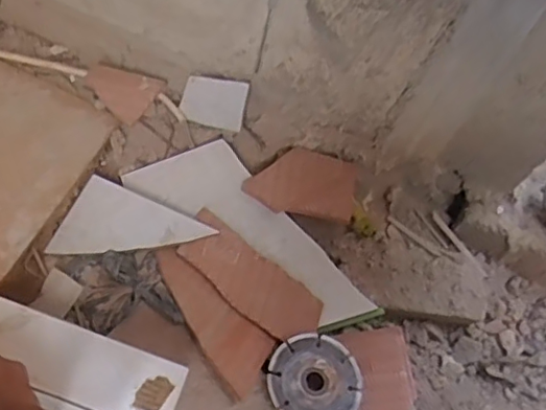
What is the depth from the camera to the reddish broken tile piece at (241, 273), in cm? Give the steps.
Edges: (198, 240), (314, 331)
Actual size across the view ≈ 16.5 cm
Apparent size = √((314 − 198)² + (331 − 240)²) = 147 px
Focal length ≈ 610 px
Distance from the camera = focal length × actual size / apparent size = 610 × 16.5 / 147 = 68.5 cm
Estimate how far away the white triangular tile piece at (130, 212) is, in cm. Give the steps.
Edges: (45, 247), (218, 233)
Actual size across the view ≈ 19.9 cm
Apparent size = √((218 − 45)² + (247 − 233)²) = 174 px
Distance from the camera = focal length × actual size / apparent size = 610 × 19.9 / 174 = 69.8 cm
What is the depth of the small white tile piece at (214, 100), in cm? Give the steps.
Edges: (182, 95), (245, 108)
Actual size across the view ≈ 7.7 cm
Apparent size = √((245 − 182)² + (108 − 95)²) = 64 px
Distance from the camera = focal length × actual size / apparent size = 610 × 7.7 / 64 = 73.4 cm
